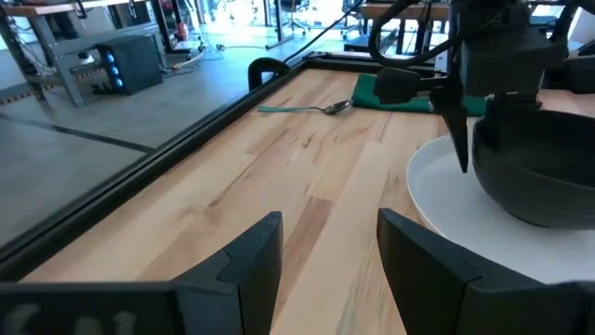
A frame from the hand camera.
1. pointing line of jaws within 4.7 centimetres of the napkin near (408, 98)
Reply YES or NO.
NO
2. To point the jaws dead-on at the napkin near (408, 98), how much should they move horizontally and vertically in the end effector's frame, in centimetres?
9.0 centimetres right; 2.3 centimetres up
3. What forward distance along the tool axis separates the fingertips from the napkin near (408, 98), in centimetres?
approximately 19.2 centimetres
